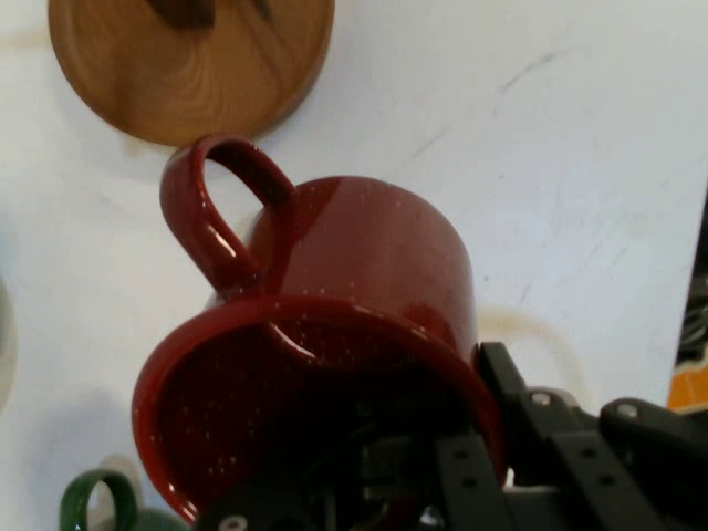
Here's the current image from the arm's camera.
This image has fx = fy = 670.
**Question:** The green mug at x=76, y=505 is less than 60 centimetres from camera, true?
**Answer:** yes

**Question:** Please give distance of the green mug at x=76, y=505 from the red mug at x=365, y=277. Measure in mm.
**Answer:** It's about 233 millimetres.

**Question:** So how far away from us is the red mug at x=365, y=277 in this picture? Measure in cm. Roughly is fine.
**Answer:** That's 14 centimetres.

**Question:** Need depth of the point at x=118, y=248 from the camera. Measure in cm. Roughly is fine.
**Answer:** Its depth is about 36 centimetres.

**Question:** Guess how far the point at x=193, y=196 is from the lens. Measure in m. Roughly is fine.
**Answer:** Close to 0.14 metres.

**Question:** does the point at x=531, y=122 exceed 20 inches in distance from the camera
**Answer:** no

